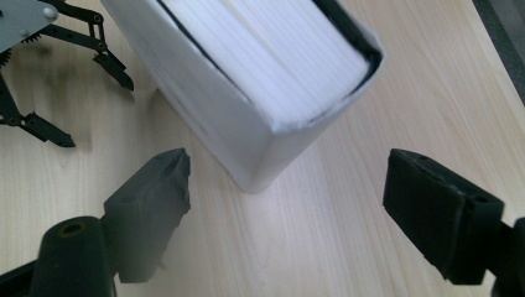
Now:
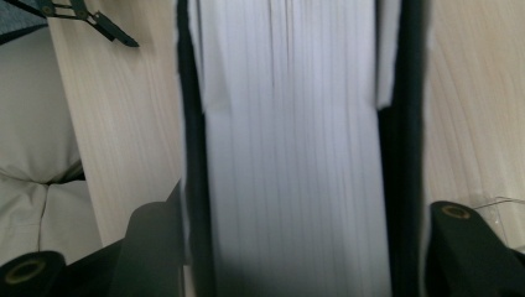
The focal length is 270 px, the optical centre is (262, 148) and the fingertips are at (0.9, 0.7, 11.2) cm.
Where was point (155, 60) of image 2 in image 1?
[89, 155]
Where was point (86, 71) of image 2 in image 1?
[10, 166]
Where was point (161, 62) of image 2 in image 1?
[95, 155]
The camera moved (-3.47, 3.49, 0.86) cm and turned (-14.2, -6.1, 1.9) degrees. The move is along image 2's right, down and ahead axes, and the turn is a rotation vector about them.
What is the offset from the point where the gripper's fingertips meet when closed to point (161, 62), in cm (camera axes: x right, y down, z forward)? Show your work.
Same point in image 1: (95, 155)
Lens distortion: small
With the camera's turn undone = (95, 155) rotated by (14.2, 6.1, -1.9) degrees = (129, 94)
Shift in x = 129 - 161 = -32 px
Pixels from centre = 129 - 262 = -133 px
Depth = (focal length * move right - pixels from centre * move ahead) / shift = (270 * (-3.47) - (-133) * 0.86) / (-32) = (-936.9 - (-114.38)) / (-32) = -822.52 / (-32) = 25.7 cm
Right of the camera = (x - centre x) * depth / focal length = (161 - 262) * 25.7 / 270 = -9.6 cm
Down from the camera = (y - centre y) * depth / focal length = (62 - 148) * 25.7 / 270 = -8.2 cm
Offset = (right, down, depth) - fingertips = (-9.6, -8.2, 25.7) - (0.9, 0.7, 11.2) = (-10.5, -8.9, 14.5) cm
If I closed now, would that point be between the fingertips? no
